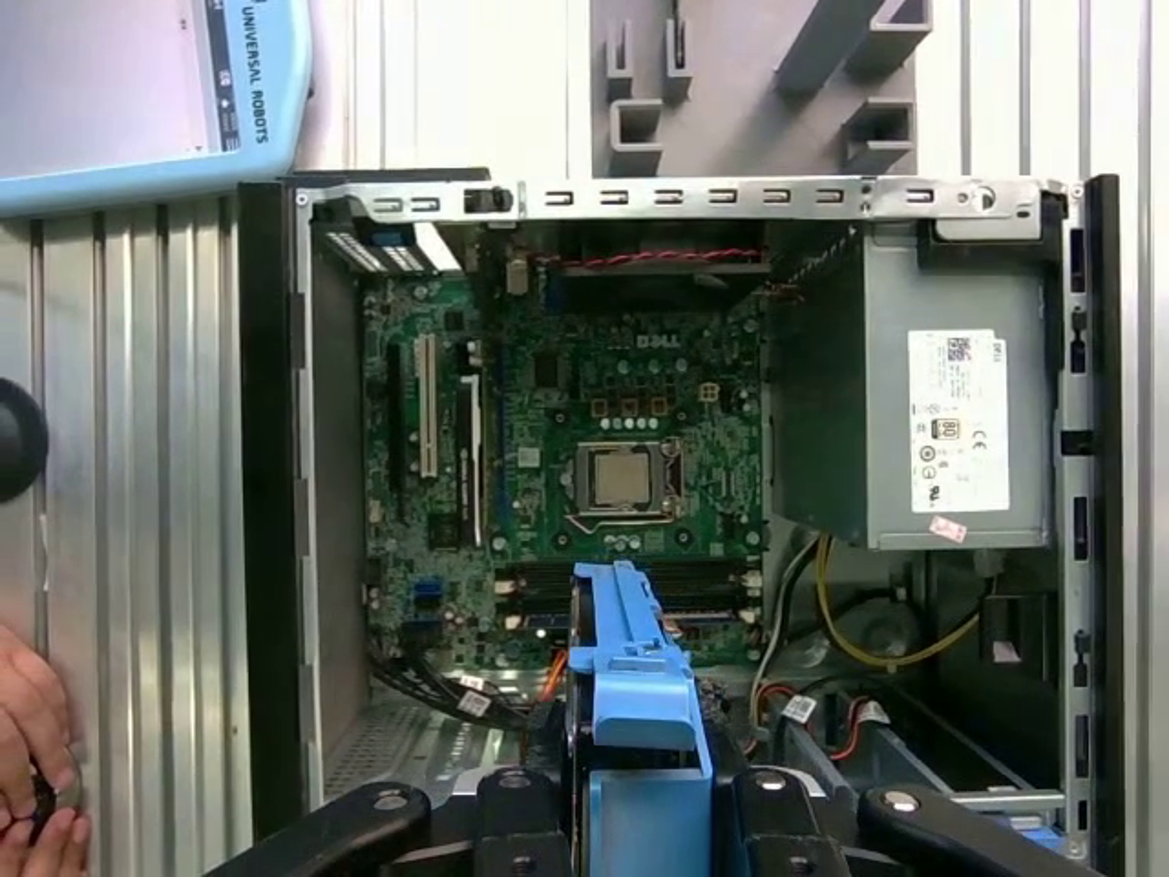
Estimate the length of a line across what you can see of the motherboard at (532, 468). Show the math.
Actual span ≈ 24.3 cm
Edges: (366, 471), (761, 466)
Apparent span = √((761 - 366)² + (471 - 466)²) = 395 px
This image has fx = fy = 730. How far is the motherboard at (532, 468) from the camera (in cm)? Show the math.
Distance = focal length · actual span / apparent span = 730 · 24.3 / 395 = 44.9 cm
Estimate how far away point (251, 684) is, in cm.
28.7
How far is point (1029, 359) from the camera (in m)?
0.307
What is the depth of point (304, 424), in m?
0.292
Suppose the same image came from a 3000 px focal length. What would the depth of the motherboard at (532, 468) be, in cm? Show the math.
Distance = focal length · actual span / apparent span = 3000 · 24.3 / 395 = 184.6 cm
